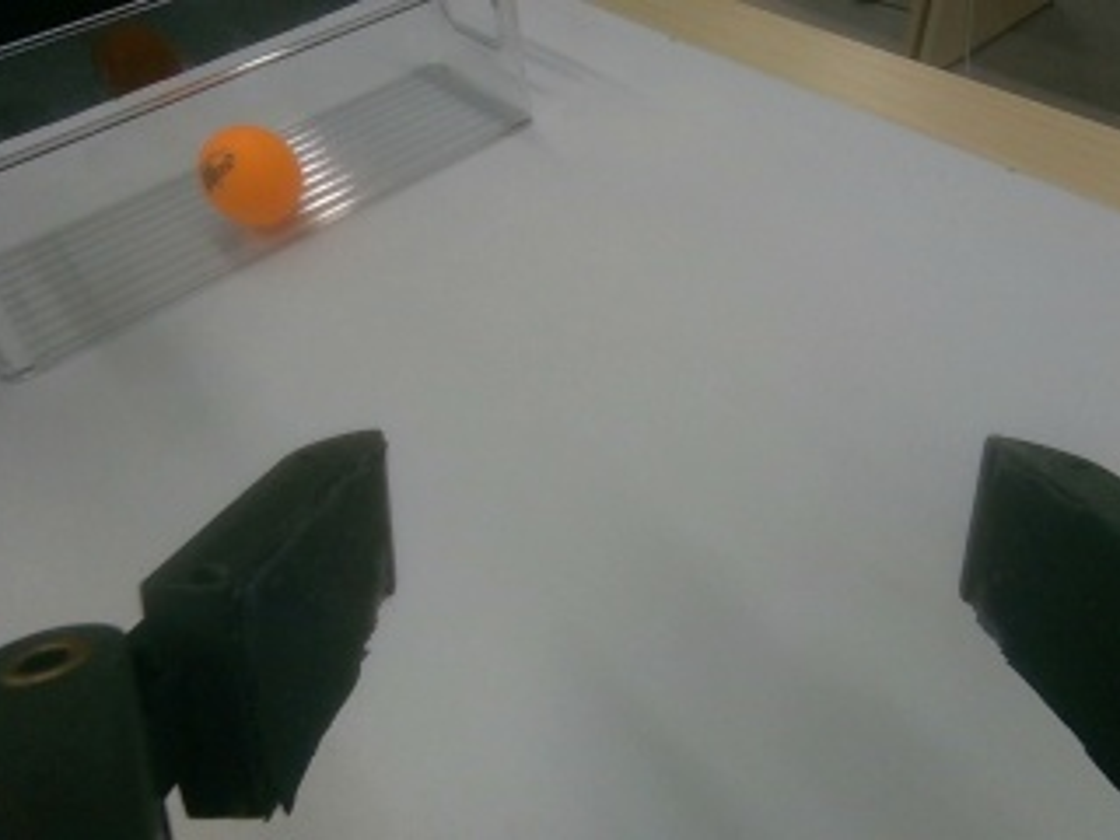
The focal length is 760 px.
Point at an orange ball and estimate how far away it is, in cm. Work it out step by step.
Location: (246, 166)
Edges: (252, 127), (252, 225)
Size in pixels = 225 - 127 = 98 px
Physical size ~ 3.8 cm
Distance from the camera = focal length * physical size / size in pixels = 760 * 3.8 / 98 = 29.5 cm
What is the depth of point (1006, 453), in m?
0.088
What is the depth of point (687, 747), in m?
0.182
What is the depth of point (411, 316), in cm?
28.9
